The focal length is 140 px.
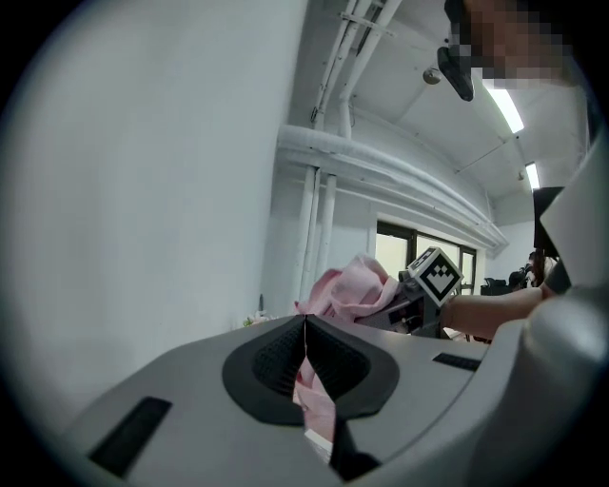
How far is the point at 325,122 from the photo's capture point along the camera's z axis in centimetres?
136.9

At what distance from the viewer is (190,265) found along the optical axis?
239 mm

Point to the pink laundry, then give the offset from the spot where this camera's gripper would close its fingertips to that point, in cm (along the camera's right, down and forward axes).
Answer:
(347, 291), offset (5.0, 1.0, 7.9)

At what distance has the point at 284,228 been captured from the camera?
1.357m

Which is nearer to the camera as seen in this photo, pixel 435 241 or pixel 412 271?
pixel 412 271

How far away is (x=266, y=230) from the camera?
1.269 metres

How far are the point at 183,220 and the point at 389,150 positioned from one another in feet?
7.426

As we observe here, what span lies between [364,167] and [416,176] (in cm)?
49.0

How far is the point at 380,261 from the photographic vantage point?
1886mm

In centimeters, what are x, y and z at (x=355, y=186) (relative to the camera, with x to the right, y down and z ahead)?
(57.2, -67.4, 153.0)

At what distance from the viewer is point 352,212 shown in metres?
1.510

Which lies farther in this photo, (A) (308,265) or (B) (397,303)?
(A) (308,265)

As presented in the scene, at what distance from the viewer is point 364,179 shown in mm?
1222

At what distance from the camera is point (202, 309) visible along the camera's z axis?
11.16 inches

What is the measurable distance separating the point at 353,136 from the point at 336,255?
57.95 inches

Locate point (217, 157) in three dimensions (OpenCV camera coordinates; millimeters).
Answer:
(-199, -200, 266)

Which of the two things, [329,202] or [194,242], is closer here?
[194,242]

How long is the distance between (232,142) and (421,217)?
2.296 metres
